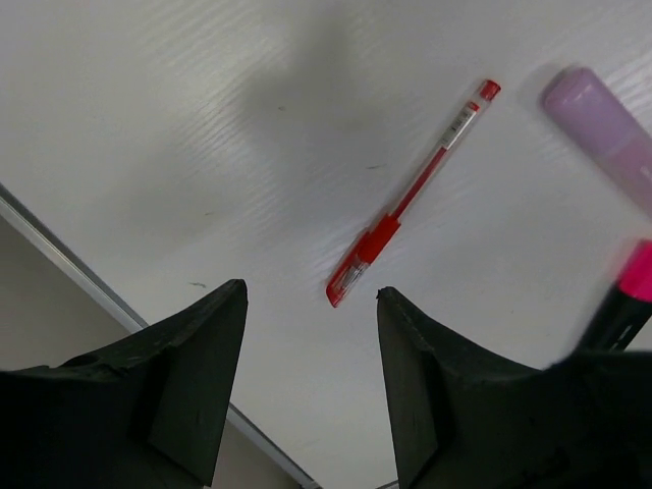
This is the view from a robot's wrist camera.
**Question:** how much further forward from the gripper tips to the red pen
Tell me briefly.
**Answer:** Roughly 8.1 cm.

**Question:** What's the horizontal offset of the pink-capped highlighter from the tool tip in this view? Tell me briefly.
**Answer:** From here, 19.0 cm to the right.

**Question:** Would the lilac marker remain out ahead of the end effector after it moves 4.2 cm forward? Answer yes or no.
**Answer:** yes

